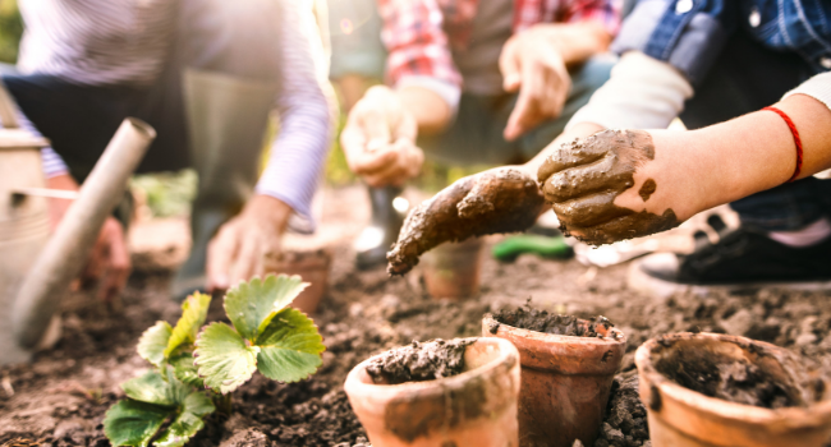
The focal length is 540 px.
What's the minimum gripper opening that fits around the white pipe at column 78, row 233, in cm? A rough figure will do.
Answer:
The true width of the white pipe at column 78, row 233 is 4 centimetres.
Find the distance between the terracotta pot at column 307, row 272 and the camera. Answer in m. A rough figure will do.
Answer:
The terracotta pot at column 307, row 272 has a depth from the camera of 0.68 metres.
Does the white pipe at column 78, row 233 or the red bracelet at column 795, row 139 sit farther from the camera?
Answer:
Between the red bracelet at column 795, row 139 and the white pipe at column 78, row 233, the one that lies farther from the camera is the white pipe.
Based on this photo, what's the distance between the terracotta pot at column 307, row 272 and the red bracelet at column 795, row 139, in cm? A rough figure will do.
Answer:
The real-world distance between the terracotta pot at column 307, row 272 and the red bracelet at column 795, row 139 is approximately 52 centimetres.
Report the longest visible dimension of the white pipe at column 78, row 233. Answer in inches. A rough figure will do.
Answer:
In real life, the white pipe at column 78, row 233 is about 10 inches long.
